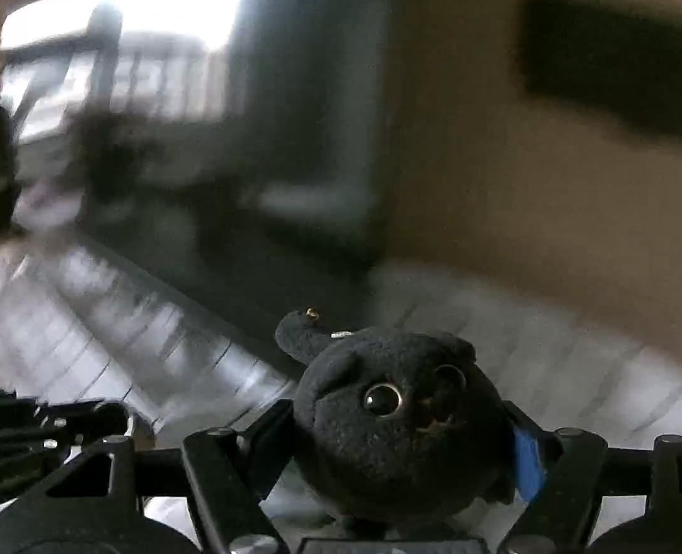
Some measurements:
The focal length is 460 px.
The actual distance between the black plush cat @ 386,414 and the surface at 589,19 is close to 28.8 cm.
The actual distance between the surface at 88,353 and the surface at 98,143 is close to 22.3 cm.
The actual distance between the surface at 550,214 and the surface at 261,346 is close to 24.9 cm.
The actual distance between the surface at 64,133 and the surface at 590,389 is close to 63.5 cm.
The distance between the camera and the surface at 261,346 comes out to 37.7 cm.
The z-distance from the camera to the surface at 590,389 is 32.8 cm.
